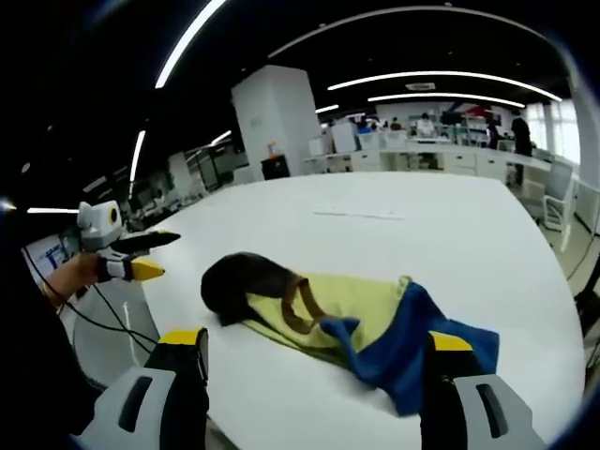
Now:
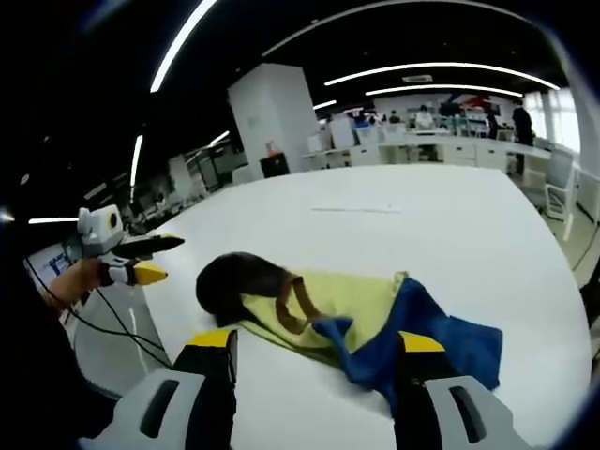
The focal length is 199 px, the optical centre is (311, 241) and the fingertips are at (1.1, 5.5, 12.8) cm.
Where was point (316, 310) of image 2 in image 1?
[321, 311]
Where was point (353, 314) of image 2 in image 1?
[359, 316]
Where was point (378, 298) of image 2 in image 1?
[382, 301]
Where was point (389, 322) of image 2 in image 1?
[394, 324]
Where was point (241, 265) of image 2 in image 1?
[247, 266]
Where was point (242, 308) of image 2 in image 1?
[247, 308]
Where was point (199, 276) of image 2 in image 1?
[204, 275]
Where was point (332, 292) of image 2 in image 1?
[337, 294]
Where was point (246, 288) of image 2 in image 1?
[251, 288]
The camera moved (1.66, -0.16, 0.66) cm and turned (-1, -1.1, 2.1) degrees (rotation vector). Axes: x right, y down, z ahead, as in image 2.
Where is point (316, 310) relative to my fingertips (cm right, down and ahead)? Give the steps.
In image 1: (321, 311)
Lens distortion: too large to triangulate
Depth ≈ 26.4 cm
Right of the camera ≈ 0.7 cm
Down from the camera ≈ 9.6 cm
Offset = (right, down, depth) - fingertips = (0.7, 9.6, 26.4) - (1.1, 5.5, 12.8) = (-0.4, 4.1, 13.6) cm
Between the fingers? no
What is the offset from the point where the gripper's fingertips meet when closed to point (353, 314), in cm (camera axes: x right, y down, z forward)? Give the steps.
In image 1: (359, 316)
Lens distortion: small
Without the rotation = (359, 316) rotated by (1, 1.1, -2.1) degrees = (365, 311)
Parallax in x = 365 - 353 = 12 px
Pixels from centre = 365 - 311 = 54 px
Depth = (focal length * move right - pixels from centre * move ahead) / parallax = (199 * 1.66 - 54 * 0.66) / 12 = (330.34 - 35.64) / 12 = 294.7 / 12 = 24.6 cm
Right of the camera ≈ 5.6 cm
Down from the camera ≈ 9.7 cm
Offset = (right, down, depth) - fingertips = (5.6, 9.7, 24.6) - (1.1, 5.5, 12.8) = (4.5, 4.2, 11.8) cm
Between the fingers? no
